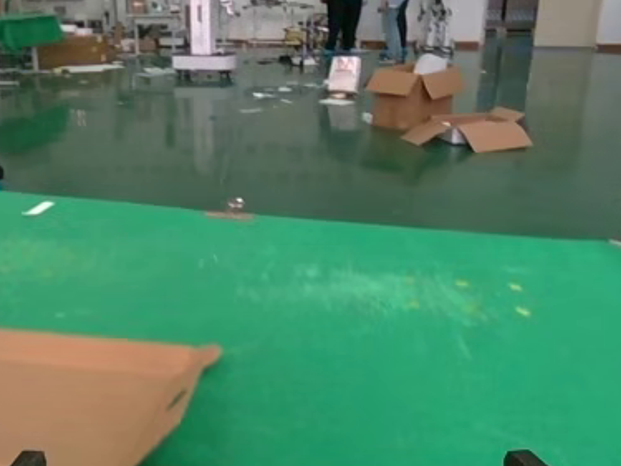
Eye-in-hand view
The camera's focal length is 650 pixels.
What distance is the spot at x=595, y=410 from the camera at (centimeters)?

56.1cm

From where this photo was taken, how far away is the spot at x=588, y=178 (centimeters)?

319.6cm

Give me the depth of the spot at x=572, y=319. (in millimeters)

697mm

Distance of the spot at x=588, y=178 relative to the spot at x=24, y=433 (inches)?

124.1in

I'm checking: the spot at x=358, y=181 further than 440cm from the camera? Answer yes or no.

no

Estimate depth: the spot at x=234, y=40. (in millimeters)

6580mm

